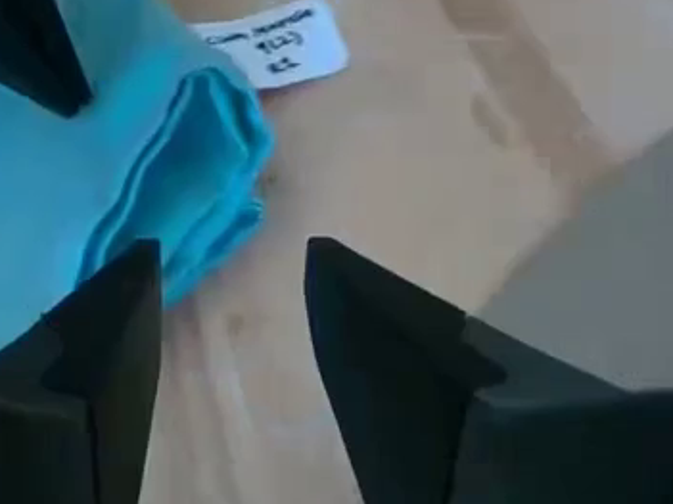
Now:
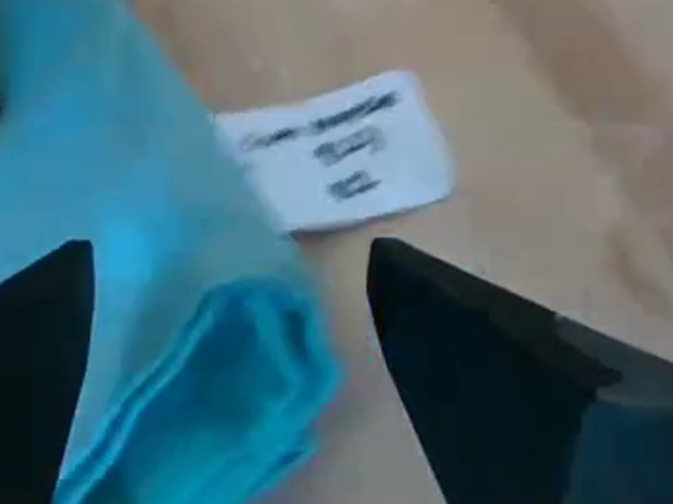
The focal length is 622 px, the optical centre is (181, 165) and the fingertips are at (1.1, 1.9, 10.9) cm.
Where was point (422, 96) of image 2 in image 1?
[330, 11]
